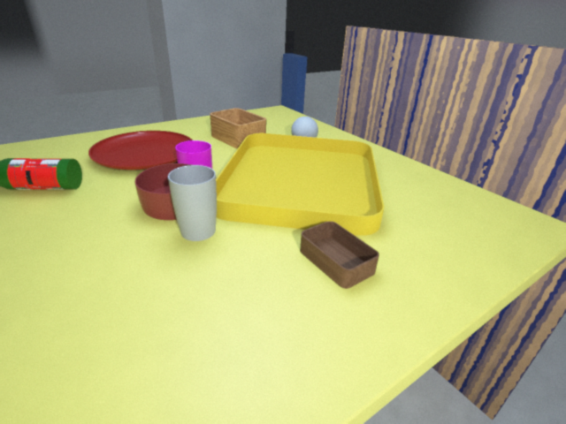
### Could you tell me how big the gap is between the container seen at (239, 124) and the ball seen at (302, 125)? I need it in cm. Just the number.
5.5

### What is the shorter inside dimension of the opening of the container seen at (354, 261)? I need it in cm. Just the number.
5.2

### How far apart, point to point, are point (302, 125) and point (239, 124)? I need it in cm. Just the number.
13.3

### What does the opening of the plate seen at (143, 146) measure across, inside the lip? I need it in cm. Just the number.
18.8

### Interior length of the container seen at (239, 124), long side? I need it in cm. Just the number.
10.6

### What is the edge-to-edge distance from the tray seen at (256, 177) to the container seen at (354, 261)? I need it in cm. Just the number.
1.4

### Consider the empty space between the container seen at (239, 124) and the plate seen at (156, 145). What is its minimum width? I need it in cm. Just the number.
6.4

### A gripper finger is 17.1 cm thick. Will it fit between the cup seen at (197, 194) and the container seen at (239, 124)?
Yep.

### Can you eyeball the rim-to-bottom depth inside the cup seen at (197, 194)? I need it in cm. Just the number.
7.9

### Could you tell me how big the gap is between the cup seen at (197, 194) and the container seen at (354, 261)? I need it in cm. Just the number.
11.6

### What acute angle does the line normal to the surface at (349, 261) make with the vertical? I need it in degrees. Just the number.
0

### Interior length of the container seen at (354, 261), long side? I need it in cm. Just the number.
8.4

